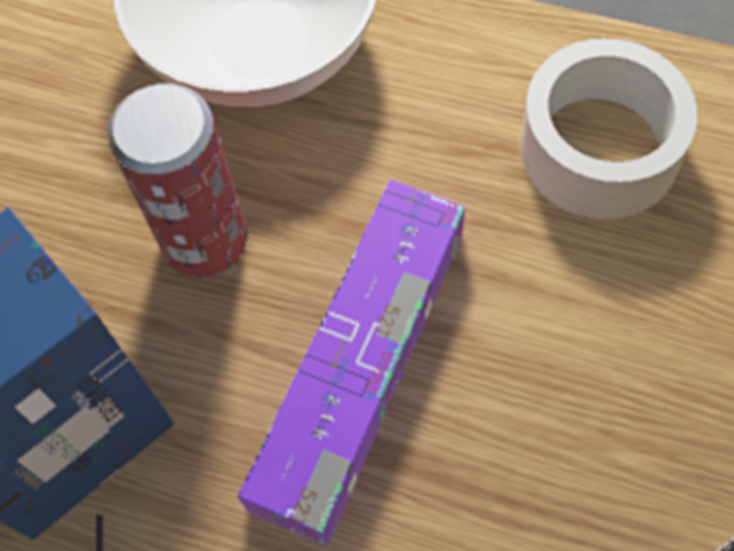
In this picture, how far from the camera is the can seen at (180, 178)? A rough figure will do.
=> about 53 cm
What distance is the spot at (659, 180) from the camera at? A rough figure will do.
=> about 62 cm
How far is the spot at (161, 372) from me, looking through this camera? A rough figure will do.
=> about 62 cm
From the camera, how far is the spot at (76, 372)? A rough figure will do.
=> about 48 cm
